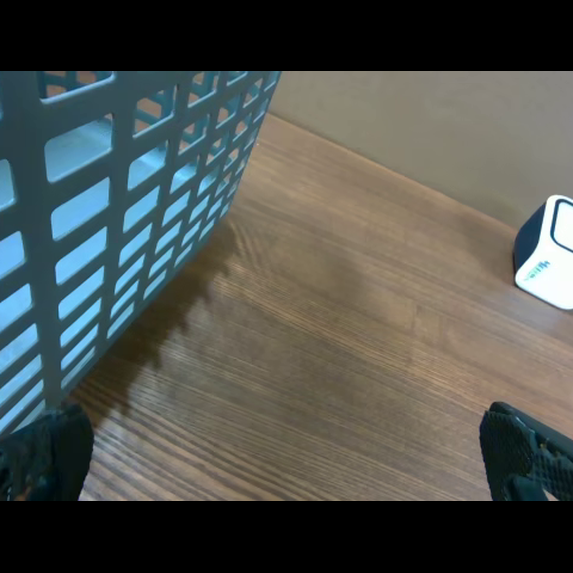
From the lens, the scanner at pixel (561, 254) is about 45.4 centimeters away.
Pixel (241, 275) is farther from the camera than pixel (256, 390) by 7.4 centimeters.
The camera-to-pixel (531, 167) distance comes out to 55.0 centimeters.
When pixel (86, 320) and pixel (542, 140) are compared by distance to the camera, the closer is pixel (86, 320).
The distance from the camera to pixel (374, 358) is 34.4 centimeters.
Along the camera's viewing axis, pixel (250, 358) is 30.7 centimeters out.
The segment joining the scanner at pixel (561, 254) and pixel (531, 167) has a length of 16.7 centimeters.
